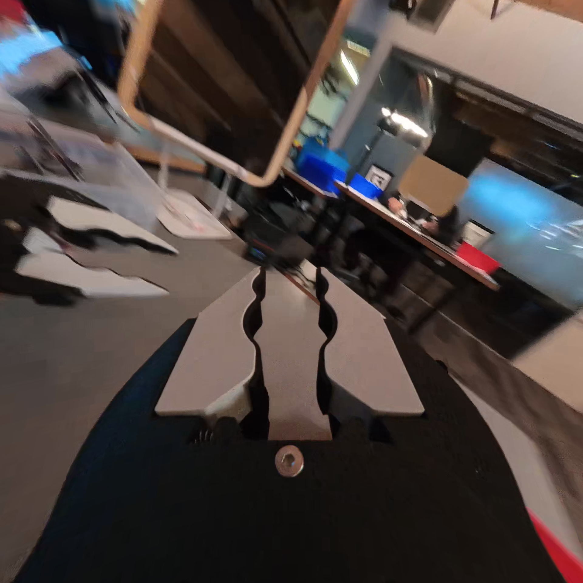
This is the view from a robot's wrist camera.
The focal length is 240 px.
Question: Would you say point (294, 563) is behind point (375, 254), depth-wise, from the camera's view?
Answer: No.

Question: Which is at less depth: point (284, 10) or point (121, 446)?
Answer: point (121, 446)

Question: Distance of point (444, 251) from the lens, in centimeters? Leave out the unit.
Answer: 151.1

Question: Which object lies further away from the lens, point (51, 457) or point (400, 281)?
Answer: point (400, 281)

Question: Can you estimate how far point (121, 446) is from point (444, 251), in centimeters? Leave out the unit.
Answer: 178.1

